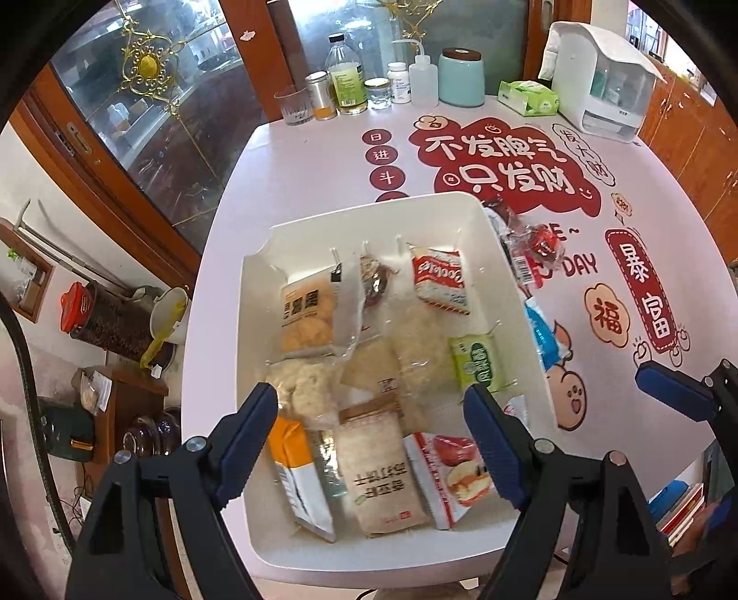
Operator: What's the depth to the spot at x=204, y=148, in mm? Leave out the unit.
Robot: 670
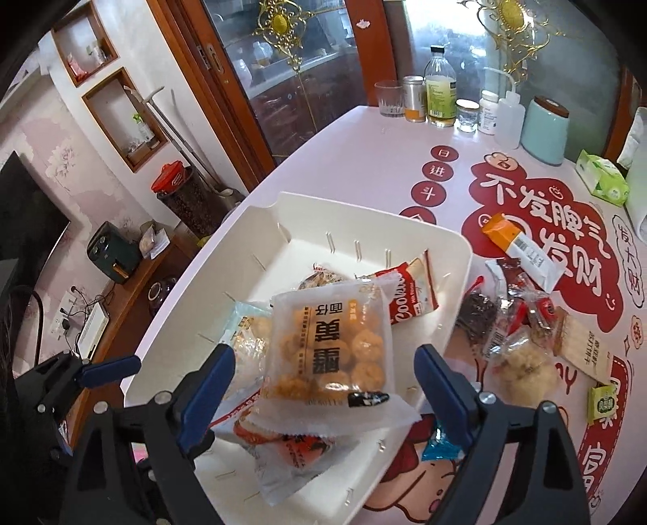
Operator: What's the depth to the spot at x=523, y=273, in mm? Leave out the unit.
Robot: 215
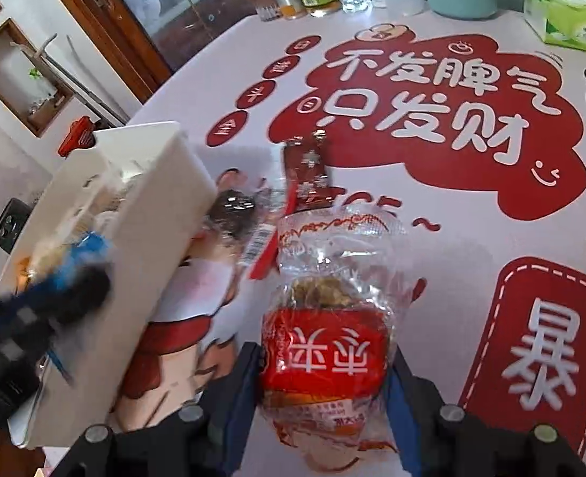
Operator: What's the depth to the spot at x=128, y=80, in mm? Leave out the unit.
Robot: 1126
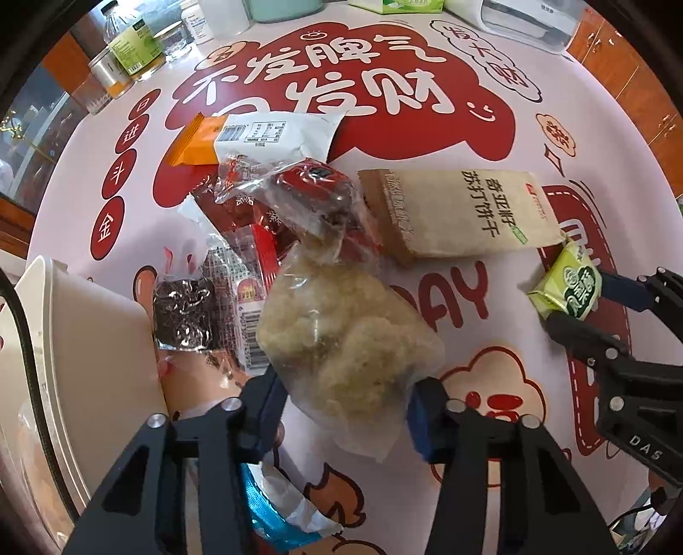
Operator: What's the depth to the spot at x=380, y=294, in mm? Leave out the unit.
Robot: 103
